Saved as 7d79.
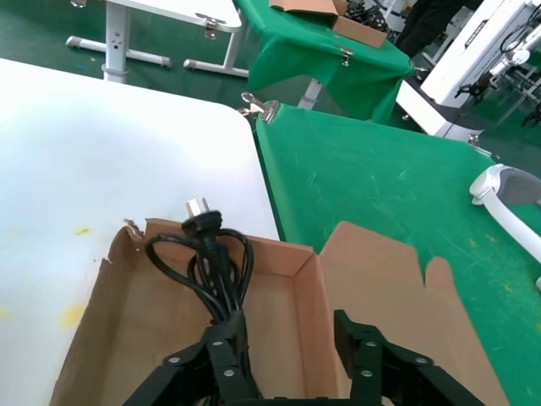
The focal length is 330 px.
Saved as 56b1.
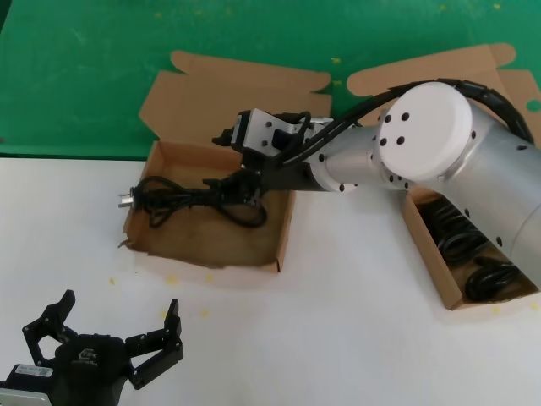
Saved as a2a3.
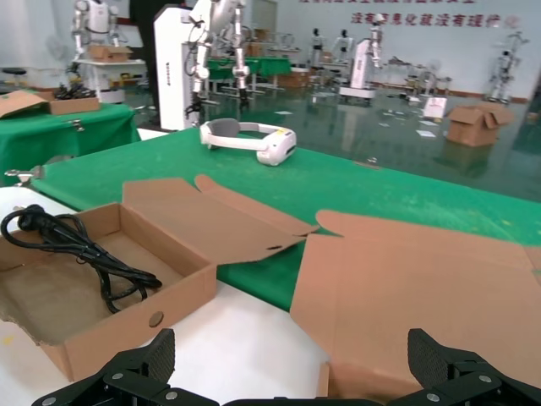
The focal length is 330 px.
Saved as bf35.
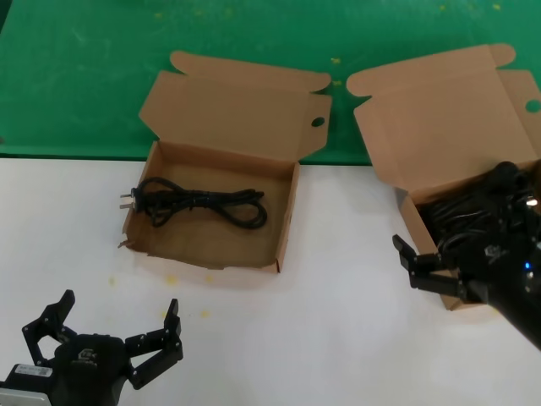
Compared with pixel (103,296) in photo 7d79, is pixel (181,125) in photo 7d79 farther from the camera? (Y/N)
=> Y
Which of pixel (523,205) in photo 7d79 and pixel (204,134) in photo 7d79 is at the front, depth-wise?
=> Pixel (204,134) in photo 7d79
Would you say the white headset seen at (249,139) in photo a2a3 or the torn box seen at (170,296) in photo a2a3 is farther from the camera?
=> The white headset
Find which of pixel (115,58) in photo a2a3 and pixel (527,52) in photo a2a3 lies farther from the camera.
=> Pixel (527,52) in photo a2a3
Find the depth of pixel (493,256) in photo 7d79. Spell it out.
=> Twenty inches
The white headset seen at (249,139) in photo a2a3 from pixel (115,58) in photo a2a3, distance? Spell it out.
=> One hundred twenty-three inches
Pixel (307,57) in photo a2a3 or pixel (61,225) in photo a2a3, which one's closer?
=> Pixel (61,225) in photo a2a3
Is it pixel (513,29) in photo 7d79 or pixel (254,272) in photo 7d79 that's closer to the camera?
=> Pixel (254,272) in photo 7d79
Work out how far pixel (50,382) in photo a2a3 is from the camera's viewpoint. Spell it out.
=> Twelve inches
